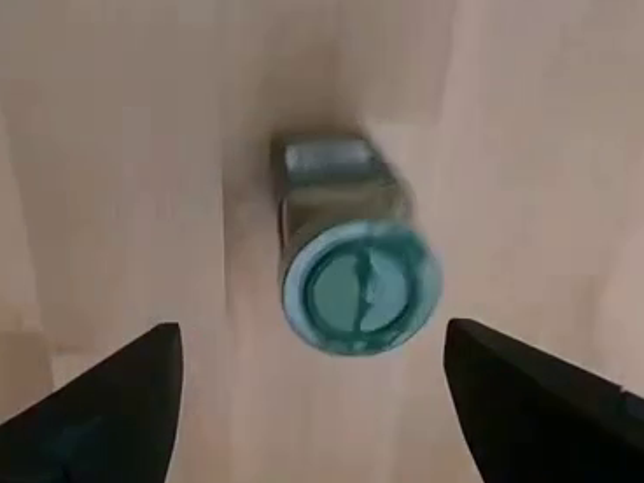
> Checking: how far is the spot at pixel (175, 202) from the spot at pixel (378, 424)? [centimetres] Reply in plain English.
Around 17.2 cm.
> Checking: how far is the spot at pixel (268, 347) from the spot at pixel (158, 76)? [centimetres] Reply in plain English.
Around 14.5 cm.
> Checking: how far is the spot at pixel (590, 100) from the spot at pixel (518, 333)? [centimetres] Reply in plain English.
Around 12.1 cm.
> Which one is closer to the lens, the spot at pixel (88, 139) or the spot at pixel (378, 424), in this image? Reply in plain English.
The spot at pixel (88, 139) is nearer the lens.
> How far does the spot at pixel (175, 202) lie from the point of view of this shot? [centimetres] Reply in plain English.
Estimated at 25.4 cm.
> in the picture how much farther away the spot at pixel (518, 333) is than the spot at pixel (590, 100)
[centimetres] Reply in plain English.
5.1 cm, approximately.
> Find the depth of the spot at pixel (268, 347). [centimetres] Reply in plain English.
Approximately 29.4 cm.
